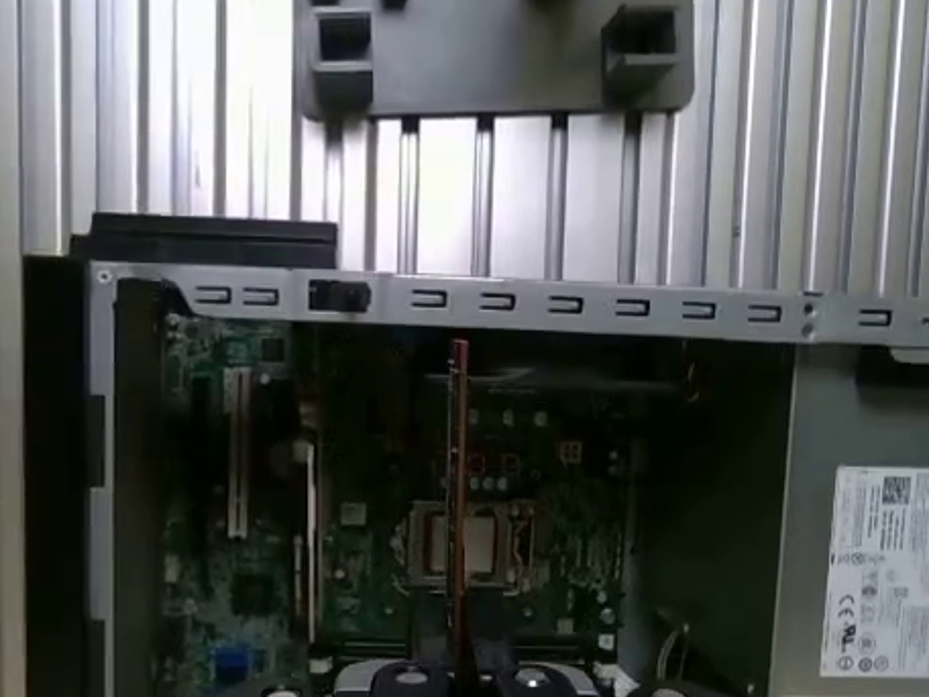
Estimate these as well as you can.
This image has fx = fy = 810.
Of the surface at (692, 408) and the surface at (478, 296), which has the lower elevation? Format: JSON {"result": "surface at (692, 408)"}
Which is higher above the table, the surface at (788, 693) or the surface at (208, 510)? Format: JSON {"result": "surface at (788, 693)"}
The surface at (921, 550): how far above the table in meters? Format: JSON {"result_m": 0.154}
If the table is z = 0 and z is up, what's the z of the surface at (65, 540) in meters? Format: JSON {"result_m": 0.168}
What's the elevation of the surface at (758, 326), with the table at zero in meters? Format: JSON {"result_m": 0.169}
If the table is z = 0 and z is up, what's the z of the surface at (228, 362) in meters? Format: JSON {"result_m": 0.015}
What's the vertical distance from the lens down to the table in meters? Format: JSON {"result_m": 0.430}
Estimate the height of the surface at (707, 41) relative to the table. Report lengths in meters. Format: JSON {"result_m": 0.000}
